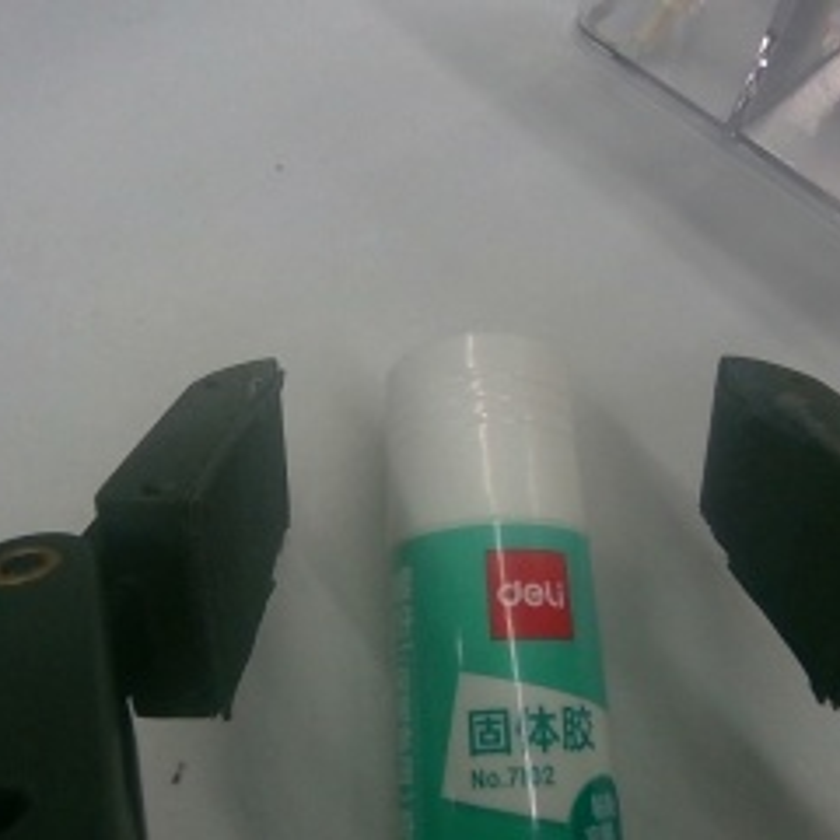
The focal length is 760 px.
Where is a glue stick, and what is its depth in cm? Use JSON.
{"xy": [502, 708], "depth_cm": 8.0}
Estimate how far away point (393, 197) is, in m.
0.138
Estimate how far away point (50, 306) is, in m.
0.127
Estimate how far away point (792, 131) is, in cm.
14.1
